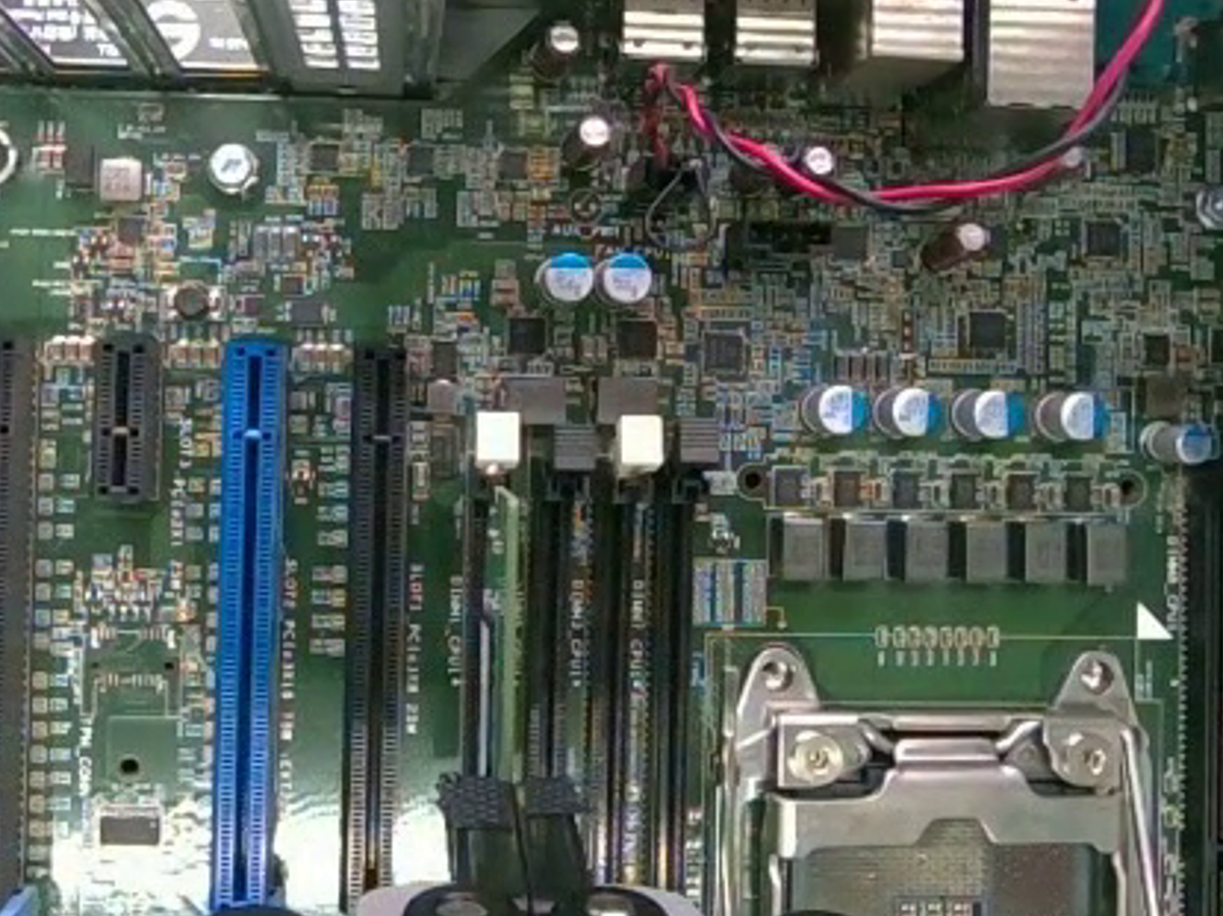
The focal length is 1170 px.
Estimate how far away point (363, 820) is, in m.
0.19
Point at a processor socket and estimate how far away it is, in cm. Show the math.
Position in the image: (982, 837)
Endpoints: (717, 824), (1152, 850)
Size in the image = √((1152 − 717)² + (850 − 824)²) = 436 px
True size ≈ 7.5 cm
Depth = focal length × true size ÷ size in the image = 1170 × 7.5 ÷ 436 = 20.1 cm
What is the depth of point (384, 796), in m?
0.19
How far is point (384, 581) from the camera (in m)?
0.19
